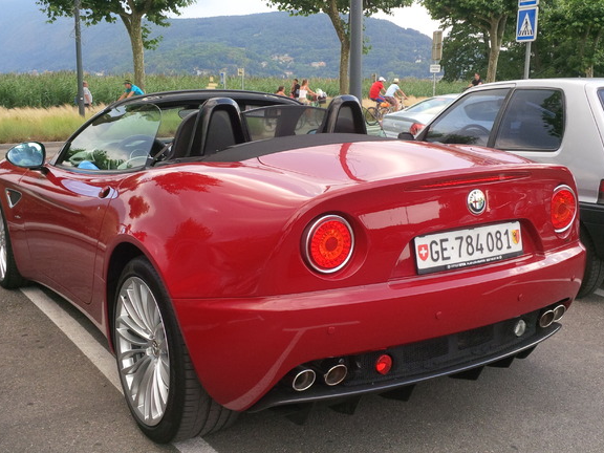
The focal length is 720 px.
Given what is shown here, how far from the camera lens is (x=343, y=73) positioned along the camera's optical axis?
27.1 m

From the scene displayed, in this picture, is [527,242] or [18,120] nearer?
[527,242]

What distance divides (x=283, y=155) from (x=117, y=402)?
4.43 ft

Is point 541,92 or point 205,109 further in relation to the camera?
point 541,92

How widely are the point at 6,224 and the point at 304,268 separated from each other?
3180 mm

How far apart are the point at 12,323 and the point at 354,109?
247cm

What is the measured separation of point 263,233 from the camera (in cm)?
236

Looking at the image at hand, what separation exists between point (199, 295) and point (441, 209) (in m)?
0.91

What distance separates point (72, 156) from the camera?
4108mm

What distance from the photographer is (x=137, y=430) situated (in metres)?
2.96

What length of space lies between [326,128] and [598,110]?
2.27 meters

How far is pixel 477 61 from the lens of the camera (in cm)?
7338

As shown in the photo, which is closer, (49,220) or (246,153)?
(246,153)

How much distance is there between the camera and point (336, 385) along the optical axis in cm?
247

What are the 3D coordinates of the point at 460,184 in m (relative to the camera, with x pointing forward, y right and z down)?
(2.64, 0.58, -0.16)

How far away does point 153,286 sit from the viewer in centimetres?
265

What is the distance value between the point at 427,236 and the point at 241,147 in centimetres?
100

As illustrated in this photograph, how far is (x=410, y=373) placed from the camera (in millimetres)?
2587

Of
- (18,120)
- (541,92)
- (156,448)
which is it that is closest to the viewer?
(156,448)

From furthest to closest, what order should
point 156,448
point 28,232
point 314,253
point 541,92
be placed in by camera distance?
1. point 541,92
2. point 28,232
3. point 156,448
4. point 314,253

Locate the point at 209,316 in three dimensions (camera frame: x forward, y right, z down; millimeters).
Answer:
(2410, -311, 300)

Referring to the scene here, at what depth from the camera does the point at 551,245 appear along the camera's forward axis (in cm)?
297

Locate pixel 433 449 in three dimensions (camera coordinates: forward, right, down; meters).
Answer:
(2.77, 0.51, 0.86)
